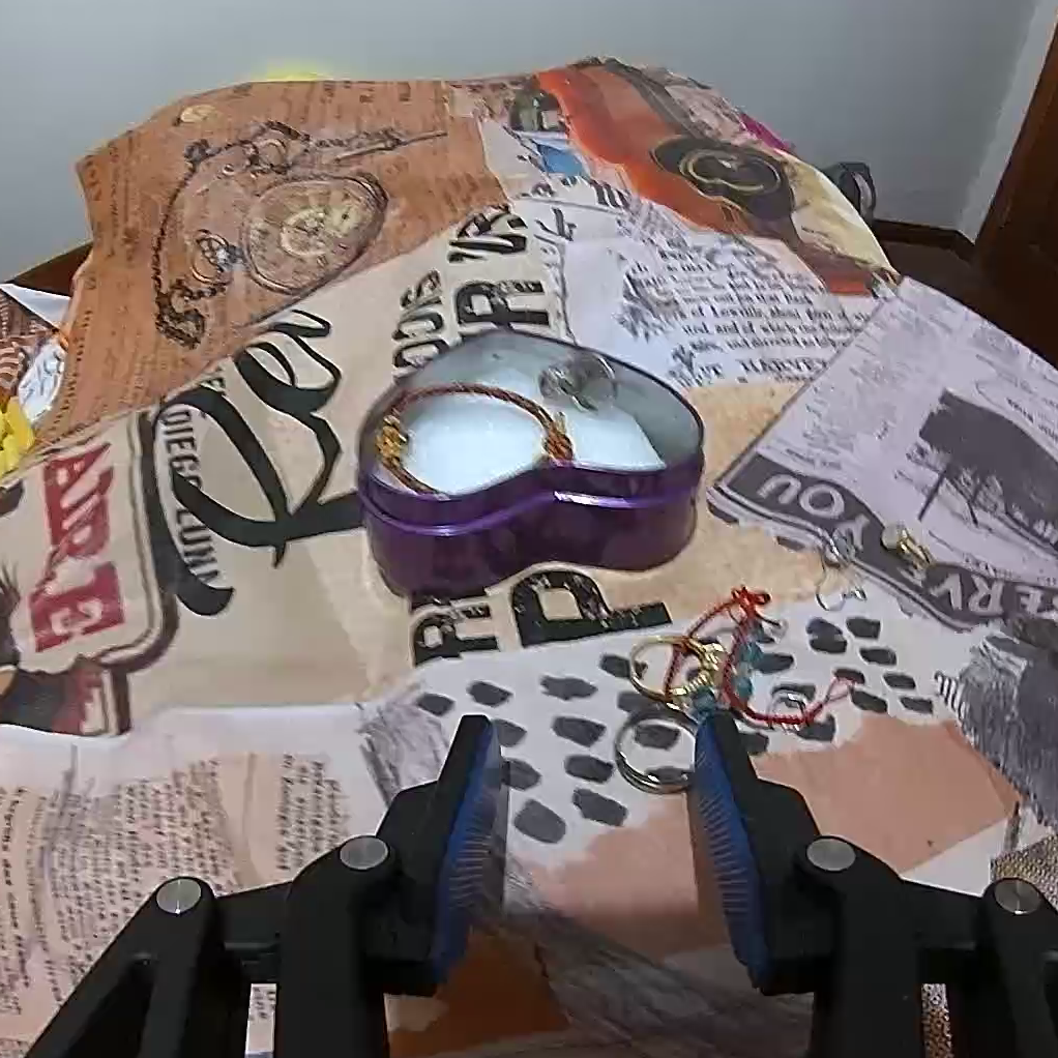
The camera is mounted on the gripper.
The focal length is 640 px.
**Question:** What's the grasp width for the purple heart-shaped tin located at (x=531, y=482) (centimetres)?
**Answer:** Somewhere near 9.8 centimetres.

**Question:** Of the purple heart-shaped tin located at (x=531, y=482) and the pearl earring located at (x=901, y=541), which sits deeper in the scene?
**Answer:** The pearl earring, by depth.

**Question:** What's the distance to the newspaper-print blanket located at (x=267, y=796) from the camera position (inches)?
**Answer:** It's roughly 5.2 inches from the lens.

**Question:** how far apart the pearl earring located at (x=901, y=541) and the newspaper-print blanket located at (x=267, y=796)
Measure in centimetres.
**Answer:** Estimated: 20.5 centimetres.

